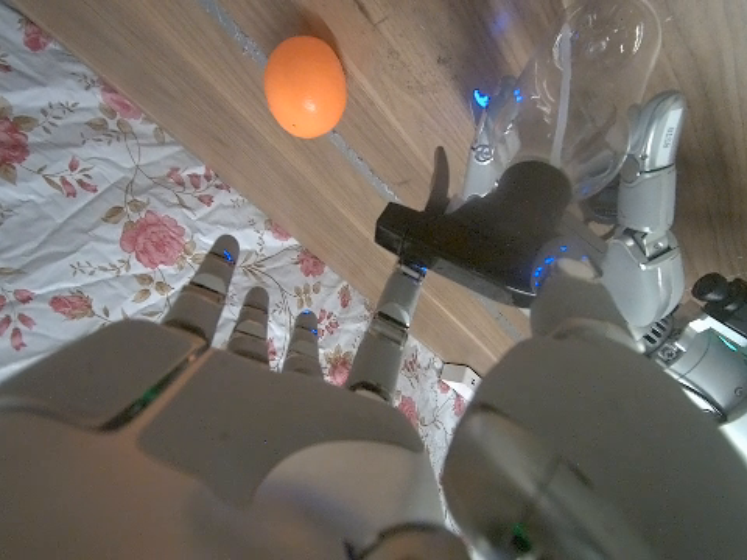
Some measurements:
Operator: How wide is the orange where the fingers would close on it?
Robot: 67 millimetres
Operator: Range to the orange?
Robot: 284 millimetres
